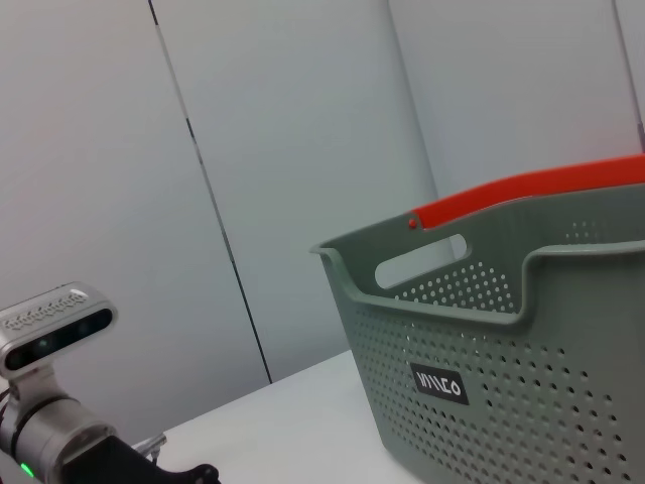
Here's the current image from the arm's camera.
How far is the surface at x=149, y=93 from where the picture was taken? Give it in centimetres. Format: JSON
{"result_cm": 82.8}

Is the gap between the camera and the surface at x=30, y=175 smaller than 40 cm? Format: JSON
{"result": false}

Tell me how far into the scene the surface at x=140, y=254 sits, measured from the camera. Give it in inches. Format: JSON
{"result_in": 33.2}

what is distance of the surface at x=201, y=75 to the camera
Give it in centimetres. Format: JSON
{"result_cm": 84.3}

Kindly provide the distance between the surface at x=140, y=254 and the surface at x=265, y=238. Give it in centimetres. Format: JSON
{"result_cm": 17.4}

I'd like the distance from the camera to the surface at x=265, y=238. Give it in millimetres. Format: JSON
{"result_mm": 888}

